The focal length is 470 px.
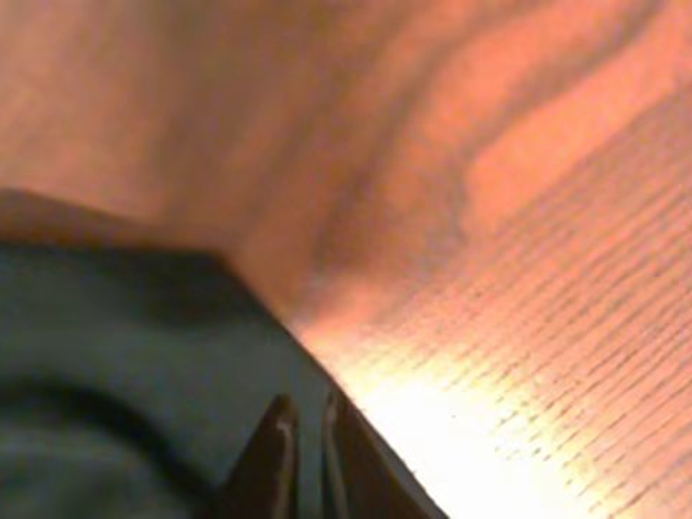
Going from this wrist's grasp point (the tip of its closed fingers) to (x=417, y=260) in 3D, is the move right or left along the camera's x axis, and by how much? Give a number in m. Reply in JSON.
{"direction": "right", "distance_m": 0.028}

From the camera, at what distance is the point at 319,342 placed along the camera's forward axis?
13.2 cm

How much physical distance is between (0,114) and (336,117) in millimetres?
95

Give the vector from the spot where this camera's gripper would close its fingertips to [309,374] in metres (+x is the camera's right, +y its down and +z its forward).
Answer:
(-0.002, -0.002, 0.038)

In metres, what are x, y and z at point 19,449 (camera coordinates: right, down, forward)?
(-0.098, 0.057, 0.132)

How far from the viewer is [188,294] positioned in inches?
4.98

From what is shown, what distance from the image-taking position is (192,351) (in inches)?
5.03

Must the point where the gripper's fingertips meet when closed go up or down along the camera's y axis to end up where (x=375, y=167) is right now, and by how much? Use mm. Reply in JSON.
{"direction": "up", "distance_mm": 59}

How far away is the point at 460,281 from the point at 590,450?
0.060 metres

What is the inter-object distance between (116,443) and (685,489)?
162 mm

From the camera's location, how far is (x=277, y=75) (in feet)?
0.406

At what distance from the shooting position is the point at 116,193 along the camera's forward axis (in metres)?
0.126

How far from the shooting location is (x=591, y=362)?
0.133 metres

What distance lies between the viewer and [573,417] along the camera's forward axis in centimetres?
13.5

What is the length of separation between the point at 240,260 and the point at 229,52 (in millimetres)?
56

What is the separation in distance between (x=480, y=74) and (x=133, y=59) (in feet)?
0.306

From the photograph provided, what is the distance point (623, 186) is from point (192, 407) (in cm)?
13.1

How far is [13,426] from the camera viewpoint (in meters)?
0.130

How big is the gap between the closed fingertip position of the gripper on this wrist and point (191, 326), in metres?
0.050

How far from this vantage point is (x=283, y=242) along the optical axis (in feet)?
0.422

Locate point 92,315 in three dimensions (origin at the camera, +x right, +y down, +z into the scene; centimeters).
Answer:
(-7.1, 1.6, 12.6)

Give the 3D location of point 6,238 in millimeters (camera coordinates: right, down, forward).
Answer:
(-98, -6, 126)
